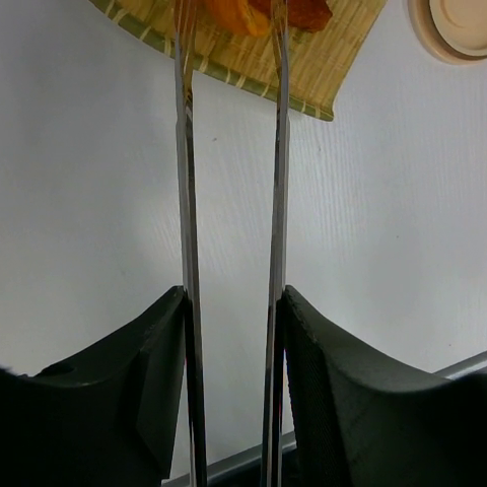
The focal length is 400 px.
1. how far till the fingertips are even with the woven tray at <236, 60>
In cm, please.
17.9
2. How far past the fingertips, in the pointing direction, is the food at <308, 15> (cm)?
19.8
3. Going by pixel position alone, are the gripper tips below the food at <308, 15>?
yes
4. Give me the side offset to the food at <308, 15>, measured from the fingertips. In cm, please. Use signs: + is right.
4.9
